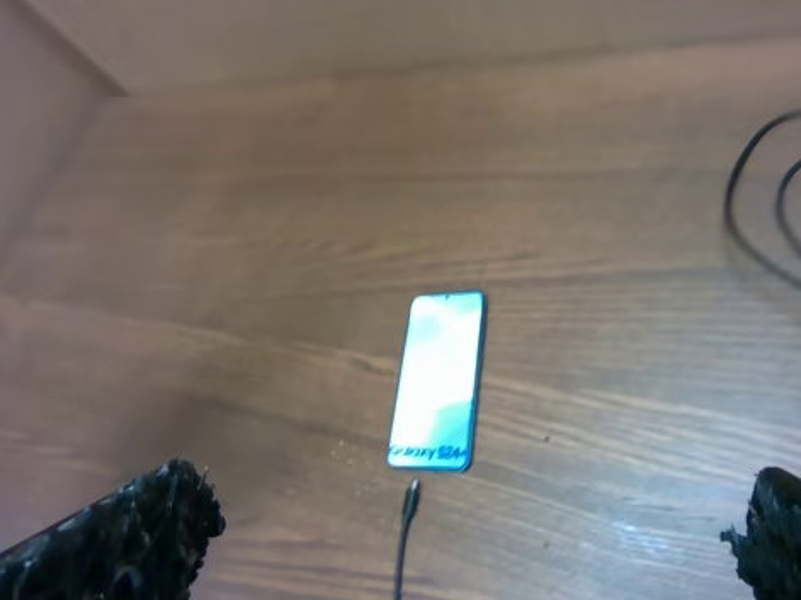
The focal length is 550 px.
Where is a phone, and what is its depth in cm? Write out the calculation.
Position in the image: (444, 337)
Opposite edges: (428, 470), (445, 292)
Size in the image = √((445 - 428)² + (470 - 292)²) = 179 px
Real size ≈ 16.0 cm
Distance from the camera = focal length × real size / size in the image = 550 × 16.0 / 179 = 49.2 cm
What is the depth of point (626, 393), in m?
0.43
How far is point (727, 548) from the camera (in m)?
0.36
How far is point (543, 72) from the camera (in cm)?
61.8
